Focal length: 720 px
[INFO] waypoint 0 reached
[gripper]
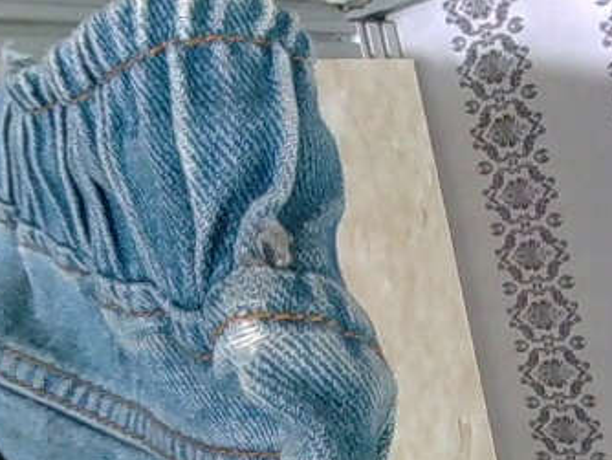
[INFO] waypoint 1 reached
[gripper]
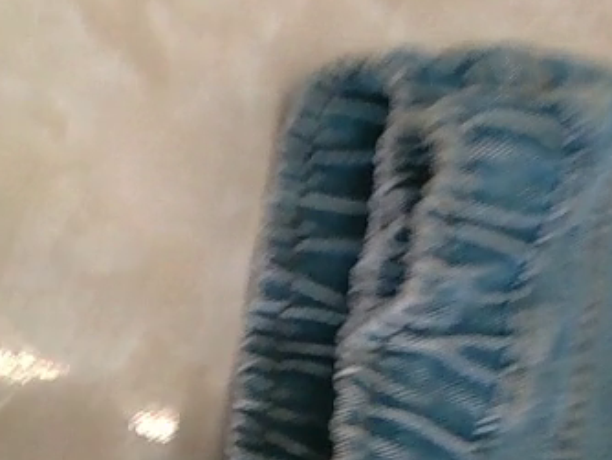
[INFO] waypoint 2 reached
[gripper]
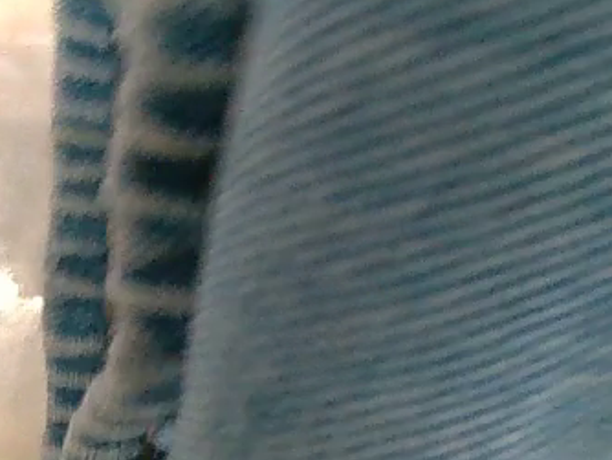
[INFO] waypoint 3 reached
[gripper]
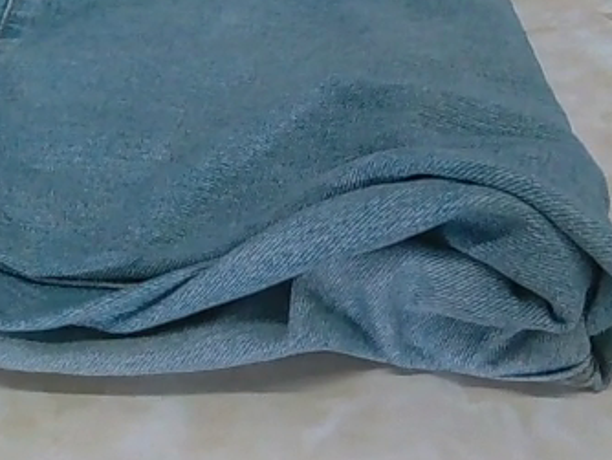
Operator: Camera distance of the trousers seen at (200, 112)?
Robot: Maybe 26.7 centimeters.
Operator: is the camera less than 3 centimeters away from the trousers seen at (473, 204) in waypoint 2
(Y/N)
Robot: N
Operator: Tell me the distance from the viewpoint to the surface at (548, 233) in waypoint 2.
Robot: The depth is 5.4 centimeters.
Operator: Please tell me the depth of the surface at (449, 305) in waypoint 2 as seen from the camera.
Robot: The depth is 5.5 centimeters.
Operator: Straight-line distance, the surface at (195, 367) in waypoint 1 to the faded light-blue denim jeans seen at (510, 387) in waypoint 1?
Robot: Roughly 8.0 centimeters.
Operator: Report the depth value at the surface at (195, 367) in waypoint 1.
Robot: Close to 17.9 centimeters.
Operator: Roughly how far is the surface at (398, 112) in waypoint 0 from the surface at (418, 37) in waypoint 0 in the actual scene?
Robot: Straight line: 9.3 centimeters.
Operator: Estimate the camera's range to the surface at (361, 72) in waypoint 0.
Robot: Its depth is about 62.8 centimeters.
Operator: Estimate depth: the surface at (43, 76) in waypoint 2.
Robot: It's roughly 10.4 centimeters from the lens.
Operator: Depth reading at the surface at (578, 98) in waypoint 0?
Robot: It's roughly 63.6 centimeters from the lens.
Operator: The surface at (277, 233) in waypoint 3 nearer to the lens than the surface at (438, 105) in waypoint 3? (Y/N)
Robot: Y
